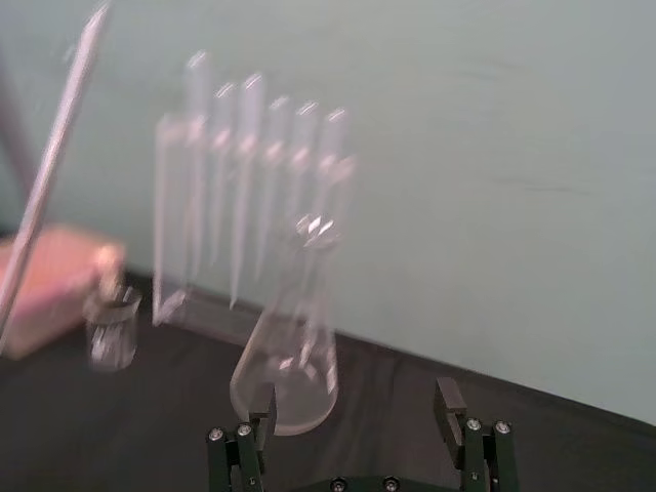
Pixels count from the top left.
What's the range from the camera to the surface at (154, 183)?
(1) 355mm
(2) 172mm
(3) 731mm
3
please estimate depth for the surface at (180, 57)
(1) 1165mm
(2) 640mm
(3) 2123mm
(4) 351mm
2
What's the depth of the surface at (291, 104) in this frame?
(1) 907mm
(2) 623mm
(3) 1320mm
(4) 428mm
2
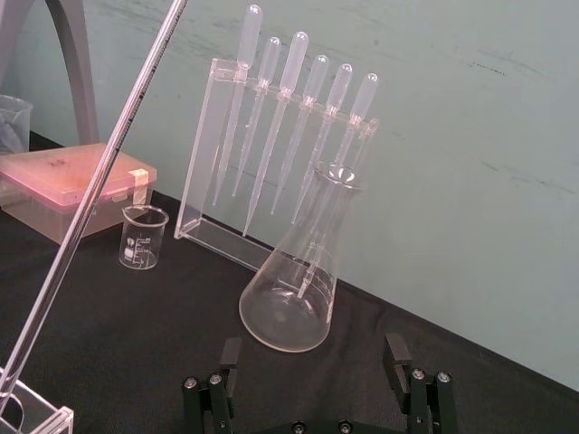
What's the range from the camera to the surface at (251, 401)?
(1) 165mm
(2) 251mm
2
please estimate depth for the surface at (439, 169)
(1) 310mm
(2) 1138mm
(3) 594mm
3
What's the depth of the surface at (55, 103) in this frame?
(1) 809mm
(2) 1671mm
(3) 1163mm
1
